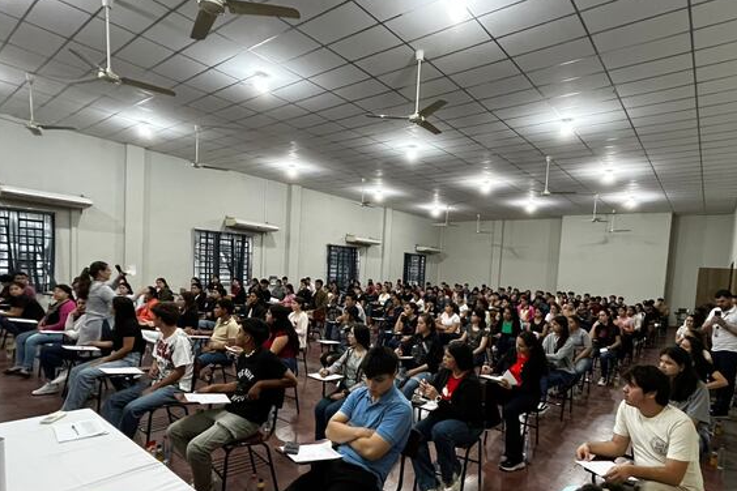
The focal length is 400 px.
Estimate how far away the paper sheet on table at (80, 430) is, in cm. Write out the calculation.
Edge pixels: (55, 436), (106, 428)
True size ≈ 26.2 cm
Size in pixels = √((106 - 55)² + (436 - 428)²) = 52 px
Depth = focal length × true size / size in pixels = 400 × 26.2 / 52 = 201.5 cm
